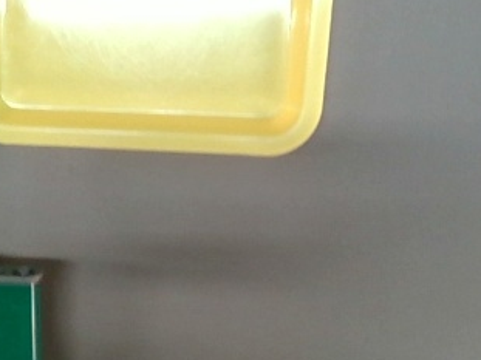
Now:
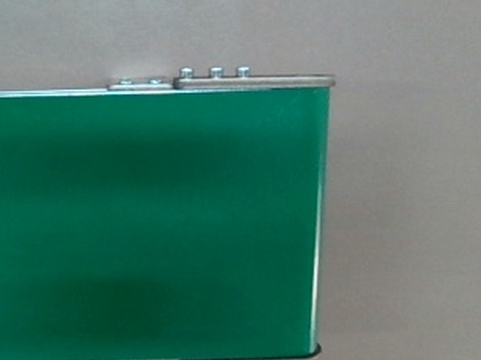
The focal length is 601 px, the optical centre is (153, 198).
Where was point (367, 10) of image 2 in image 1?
[99, 211]
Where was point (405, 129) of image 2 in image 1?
[132, 296]
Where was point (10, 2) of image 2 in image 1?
out of view
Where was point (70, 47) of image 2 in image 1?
out of view
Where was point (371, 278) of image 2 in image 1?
out of view
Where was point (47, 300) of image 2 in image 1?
out of view
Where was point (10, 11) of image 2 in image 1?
out of view
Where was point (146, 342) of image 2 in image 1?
out of view
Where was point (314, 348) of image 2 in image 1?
out of view
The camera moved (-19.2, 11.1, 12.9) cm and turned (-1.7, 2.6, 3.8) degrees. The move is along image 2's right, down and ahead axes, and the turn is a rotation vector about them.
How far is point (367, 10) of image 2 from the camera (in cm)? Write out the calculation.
In image 1: (99, 211)
Lens distortion: small
Corrected for the turn = (99, 211) rotated by (1.7, -2.6, -3.8) degrees = (72, 198)
Disparity in x = 72 − 367 = -295 px
Pixels from centre = 72 − 153 = -81 px
Depth = (focal length × move right − pixels from centre × move ahead) ÷ disparity = (601 × (-19.2) − (-81) × 12.9) ÷ (-295) = (-11539.2 − (-1044.9)) ÷ (-295) = -10494.3 ÷ (-295) = 35.6 cm
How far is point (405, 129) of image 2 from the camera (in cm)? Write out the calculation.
In image 1: (132, 296)
Lens distortion: small
Corrected for the turn = (132, 296) rotated by (1.7, -2.6, -3.8) degrees = (111, 280)
Disparity in x = 111 − 405 = -294 px
Pixels from centre = 111 − 153 = -42 px
Depth = (focal length × move right − pixels from centre × move ahead) ÷ disparity = (601 × (-19.2) − (-42) × 12.9) ÷ (-294) = (-11539.2 − (-541.8)) ÷ (-294) = -10997.4 ÷ (-294) = 37.4 cm
